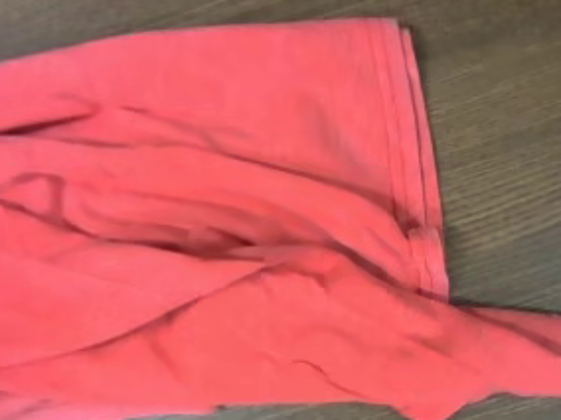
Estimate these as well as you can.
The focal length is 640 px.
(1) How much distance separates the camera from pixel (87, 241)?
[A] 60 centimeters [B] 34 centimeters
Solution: B
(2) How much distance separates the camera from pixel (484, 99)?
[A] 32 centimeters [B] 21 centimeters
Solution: A
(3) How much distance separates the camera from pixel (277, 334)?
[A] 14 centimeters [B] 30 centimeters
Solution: B
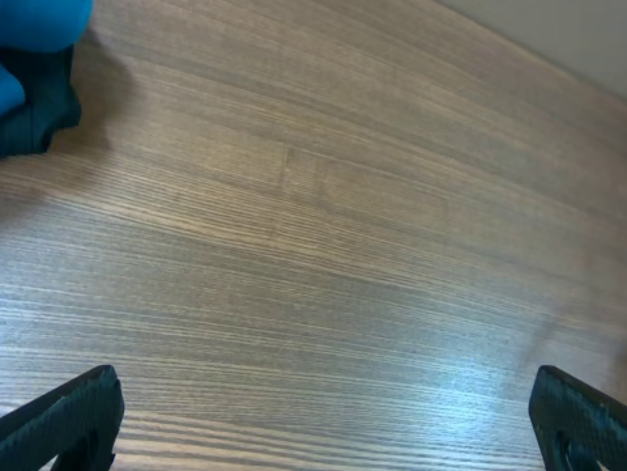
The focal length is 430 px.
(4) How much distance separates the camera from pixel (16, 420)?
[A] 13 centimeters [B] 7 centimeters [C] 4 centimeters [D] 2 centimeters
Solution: B
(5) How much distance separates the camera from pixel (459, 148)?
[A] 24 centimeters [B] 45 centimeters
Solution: B
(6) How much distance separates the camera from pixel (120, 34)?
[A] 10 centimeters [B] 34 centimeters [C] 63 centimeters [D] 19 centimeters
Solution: B
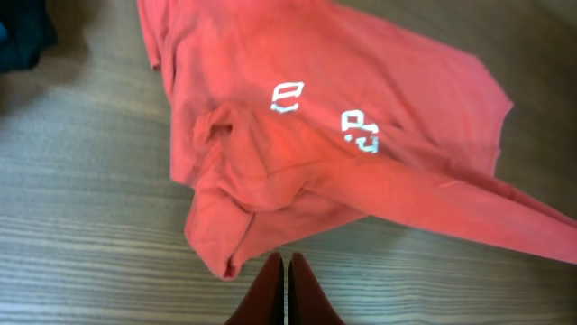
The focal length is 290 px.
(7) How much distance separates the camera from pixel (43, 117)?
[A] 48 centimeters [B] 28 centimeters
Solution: B
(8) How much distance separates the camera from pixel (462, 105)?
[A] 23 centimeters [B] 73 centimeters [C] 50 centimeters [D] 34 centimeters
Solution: C
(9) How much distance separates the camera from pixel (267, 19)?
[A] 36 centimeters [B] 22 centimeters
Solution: A
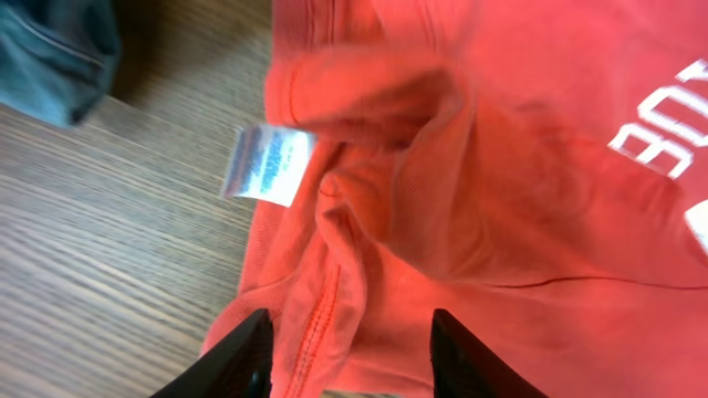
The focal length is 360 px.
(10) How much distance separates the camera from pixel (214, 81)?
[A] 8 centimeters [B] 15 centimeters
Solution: B
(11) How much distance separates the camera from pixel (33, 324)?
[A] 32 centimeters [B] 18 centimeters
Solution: B
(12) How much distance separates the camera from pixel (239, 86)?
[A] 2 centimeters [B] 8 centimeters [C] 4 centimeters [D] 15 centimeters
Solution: D
